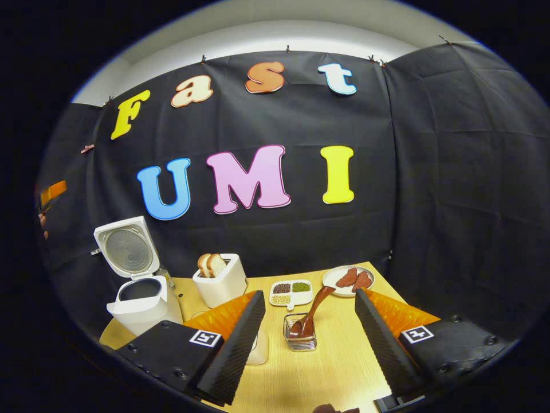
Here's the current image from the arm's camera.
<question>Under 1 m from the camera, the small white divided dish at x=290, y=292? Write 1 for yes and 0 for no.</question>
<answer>1</answer>
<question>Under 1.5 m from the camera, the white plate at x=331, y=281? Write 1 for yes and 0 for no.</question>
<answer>1</answer>
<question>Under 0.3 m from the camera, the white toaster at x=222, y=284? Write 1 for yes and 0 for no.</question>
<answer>0</answer>
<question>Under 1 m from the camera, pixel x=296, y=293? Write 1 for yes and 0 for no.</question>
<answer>1</answer>
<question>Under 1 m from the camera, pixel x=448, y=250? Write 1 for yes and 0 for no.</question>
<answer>1</answer>
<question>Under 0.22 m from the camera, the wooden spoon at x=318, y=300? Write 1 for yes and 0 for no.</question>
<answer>0</answer>
